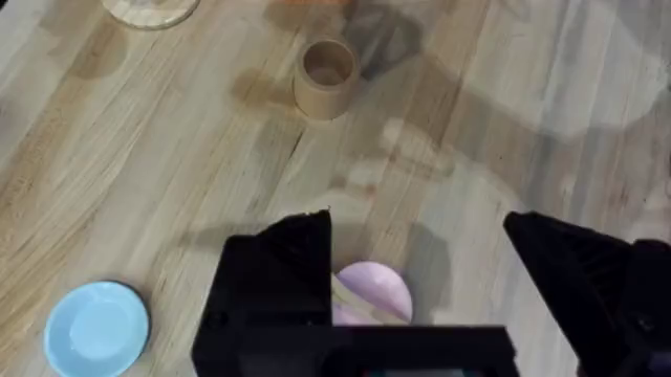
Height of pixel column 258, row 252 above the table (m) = 0.230
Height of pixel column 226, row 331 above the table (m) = 0.248
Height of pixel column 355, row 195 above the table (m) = 0.000
